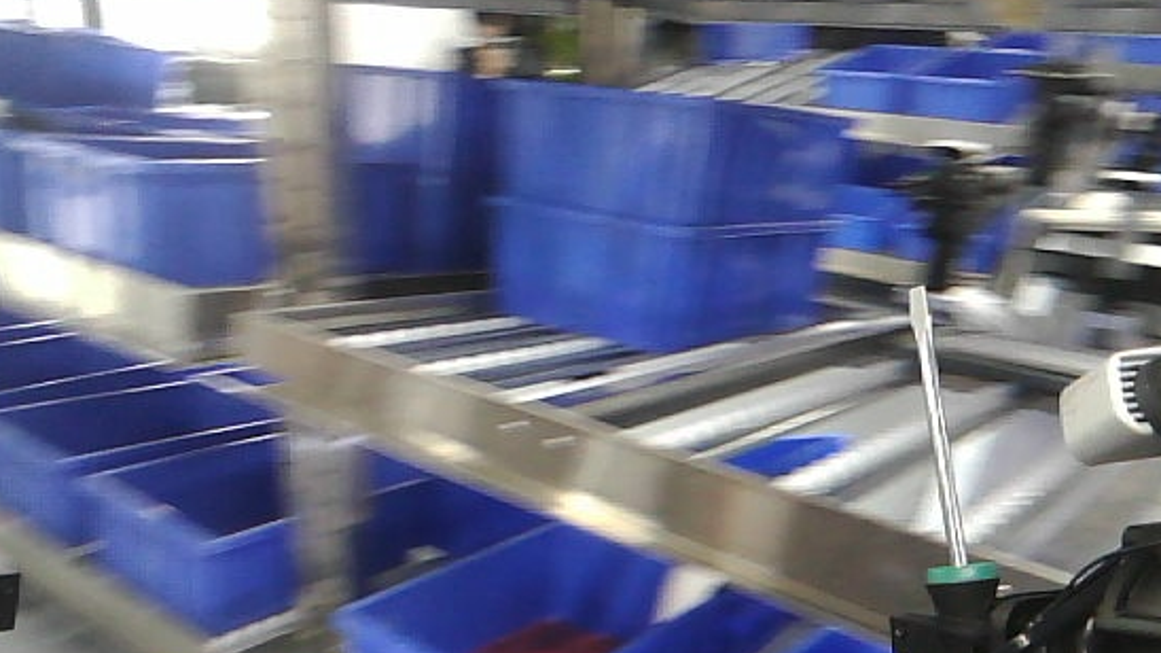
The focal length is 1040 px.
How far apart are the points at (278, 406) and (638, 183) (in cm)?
119.7
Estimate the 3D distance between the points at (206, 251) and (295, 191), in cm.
15.1
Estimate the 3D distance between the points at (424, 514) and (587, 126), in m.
0.763
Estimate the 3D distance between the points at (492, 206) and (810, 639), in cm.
89.6
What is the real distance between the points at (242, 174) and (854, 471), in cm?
96.8
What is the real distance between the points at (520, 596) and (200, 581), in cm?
55.2
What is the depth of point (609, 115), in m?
1.420
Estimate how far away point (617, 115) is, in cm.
140.0
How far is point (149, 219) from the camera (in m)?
1.489
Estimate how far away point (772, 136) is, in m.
1.389
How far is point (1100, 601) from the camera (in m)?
0.290
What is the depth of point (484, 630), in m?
1.564
